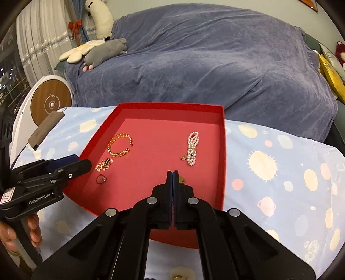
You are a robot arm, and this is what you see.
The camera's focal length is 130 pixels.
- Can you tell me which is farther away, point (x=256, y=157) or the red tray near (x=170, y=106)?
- The red tray near (x=170, y=106).
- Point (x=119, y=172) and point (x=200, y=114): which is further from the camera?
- Point (x=200, y=114).
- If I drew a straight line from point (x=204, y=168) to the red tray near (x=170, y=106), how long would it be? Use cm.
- 14.4 cm.
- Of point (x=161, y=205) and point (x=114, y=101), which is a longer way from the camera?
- Point (x=114, y=101).
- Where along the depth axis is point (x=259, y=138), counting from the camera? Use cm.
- 24.7 cm.
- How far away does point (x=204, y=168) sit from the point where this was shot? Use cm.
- 21.4 cm.
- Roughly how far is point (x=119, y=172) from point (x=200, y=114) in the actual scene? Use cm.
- 19.8 cm.
